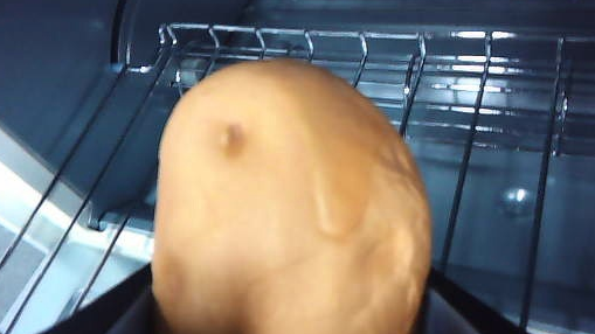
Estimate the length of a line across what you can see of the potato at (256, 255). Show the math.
Actual size ≈ 5.4 cm
Edges: (153, 255), (430, 255)
Size in the image = 430 - 153 = 277 px
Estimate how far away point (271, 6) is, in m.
0.313
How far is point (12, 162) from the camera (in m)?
0.195
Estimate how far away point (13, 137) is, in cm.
19.5
